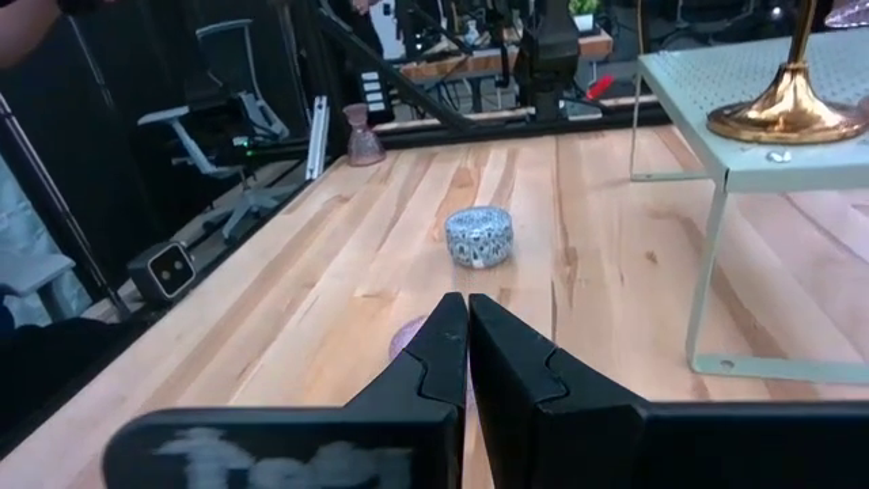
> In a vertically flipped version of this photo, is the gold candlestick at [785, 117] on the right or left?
right
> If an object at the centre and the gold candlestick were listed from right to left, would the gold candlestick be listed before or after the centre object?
before
